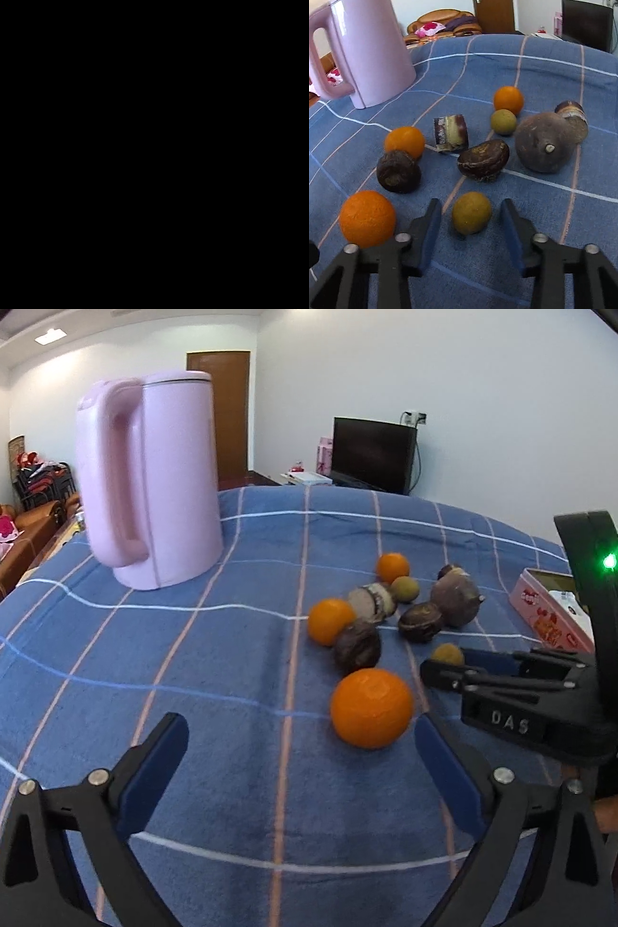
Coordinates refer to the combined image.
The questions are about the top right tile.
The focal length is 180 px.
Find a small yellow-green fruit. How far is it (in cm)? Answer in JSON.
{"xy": [472, 216], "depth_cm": 10.7}
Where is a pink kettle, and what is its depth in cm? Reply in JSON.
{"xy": [365, 43], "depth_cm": 19.9}
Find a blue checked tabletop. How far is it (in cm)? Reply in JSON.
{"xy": [570, 78], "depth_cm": 19.4}
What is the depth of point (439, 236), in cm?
11.8
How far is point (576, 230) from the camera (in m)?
0.105
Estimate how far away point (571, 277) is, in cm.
8.4
